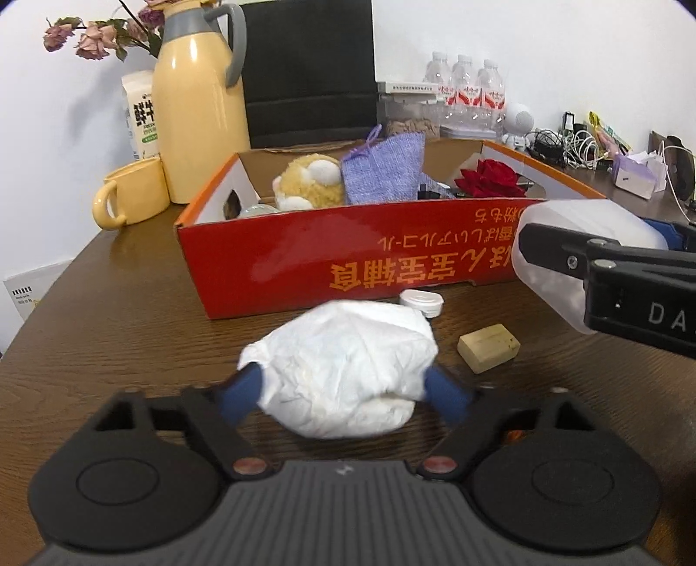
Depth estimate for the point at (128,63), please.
445 millimeters.
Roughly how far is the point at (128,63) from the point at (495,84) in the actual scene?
804 millimeters.
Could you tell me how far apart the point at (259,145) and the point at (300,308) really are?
426 millimeters.
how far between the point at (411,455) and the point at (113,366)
194 millimeters.
